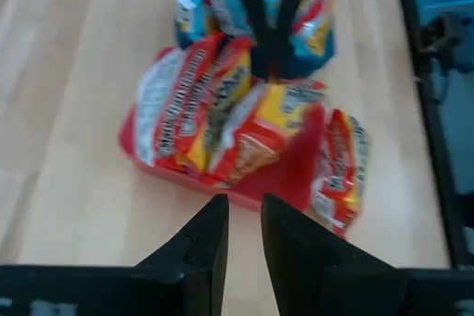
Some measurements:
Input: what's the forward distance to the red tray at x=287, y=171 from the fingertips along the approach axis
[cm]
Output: Estimated 21.0cm.
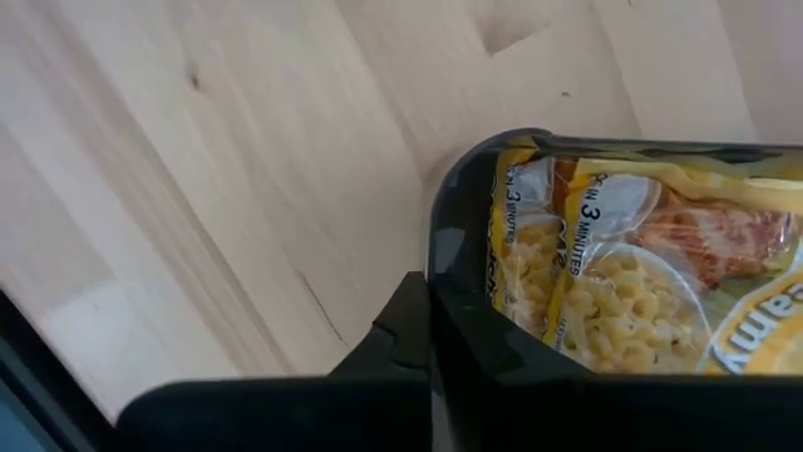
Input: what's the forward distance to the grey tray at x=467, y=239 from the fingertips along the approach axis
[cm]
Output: Estimated 6.4cm.
